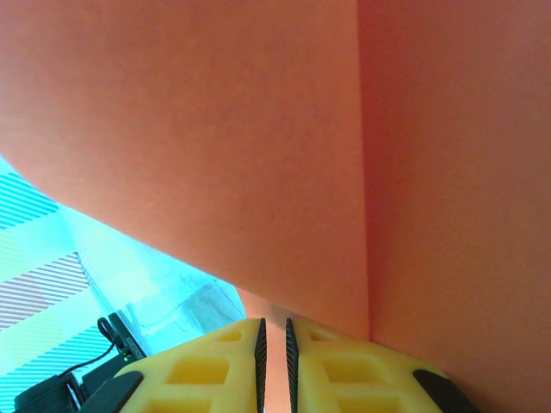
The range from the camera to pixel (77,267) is 65.4 centimeters.
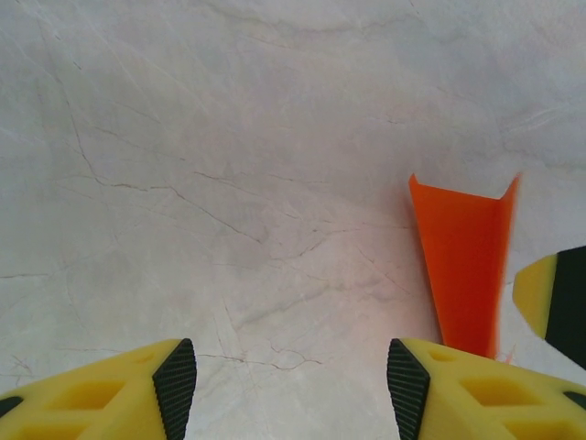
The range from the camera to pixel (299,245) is 22.5 centimeters.
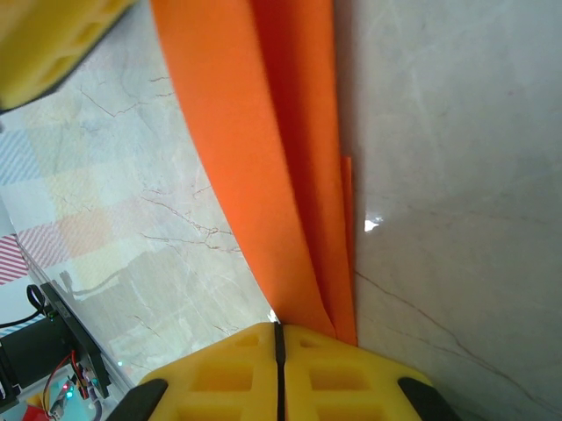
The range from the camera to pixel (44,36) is 7.0 centimeters.
